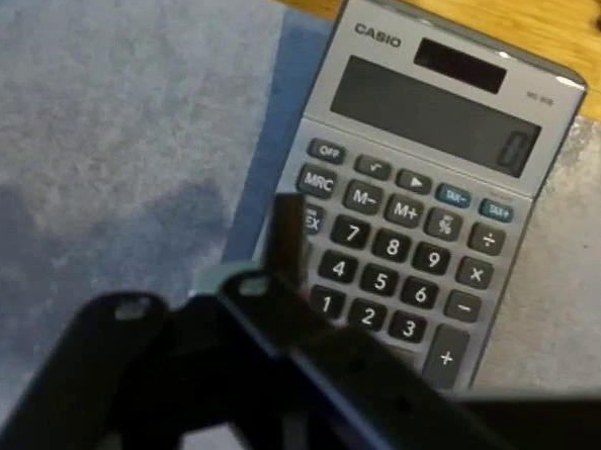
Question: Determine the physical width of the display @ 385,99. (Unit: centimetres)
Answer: 2.2 centimetres

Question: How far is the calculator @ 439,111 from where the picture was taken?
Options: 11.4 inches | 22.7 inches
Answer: 11.4 inches

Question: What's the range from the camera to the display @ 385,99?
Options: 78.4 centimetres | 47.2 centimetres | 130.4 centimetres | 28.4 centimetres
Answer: 28.4 centimetres

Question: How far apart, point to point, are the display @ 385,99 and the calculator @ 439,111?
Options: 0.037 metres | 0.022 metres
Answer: 0.022 metres

